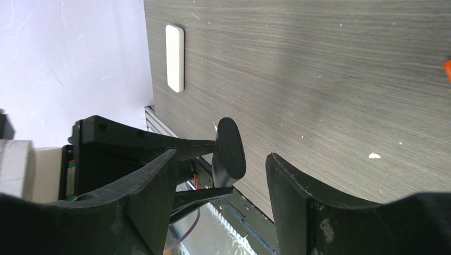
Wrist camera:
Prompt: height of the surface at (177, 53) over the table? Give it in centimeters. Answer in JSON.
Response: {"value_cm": 1.5}

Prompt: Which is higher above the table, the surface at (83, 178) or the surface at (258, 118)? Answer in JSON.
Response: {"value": "surface at (83, 178)"}

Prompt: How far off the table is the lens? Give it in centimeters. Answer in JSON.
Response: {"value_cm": 23.4}

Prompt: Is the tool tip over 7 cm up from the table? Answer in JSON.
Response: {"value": true}

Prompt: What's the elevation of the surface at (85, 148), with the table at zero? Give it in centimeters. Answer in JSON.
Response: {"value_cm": 22.6}

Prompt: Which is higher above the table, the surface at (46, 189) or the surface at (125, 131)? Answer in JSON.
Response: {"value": "surface at (46, 189)"}

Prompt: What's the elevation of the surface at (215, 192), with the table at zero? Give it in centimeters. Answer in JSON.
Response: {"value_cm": 14.1}

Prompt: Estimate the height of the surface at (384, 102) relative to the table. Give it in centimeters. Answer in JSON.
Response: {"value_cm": 0.0}

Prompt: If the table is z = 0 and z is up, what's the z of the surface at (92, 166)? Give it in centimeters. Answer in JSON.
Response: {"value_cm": 22.5}

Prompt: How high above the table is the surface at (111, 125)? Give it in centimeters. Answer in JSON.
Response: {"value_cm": 20.4}

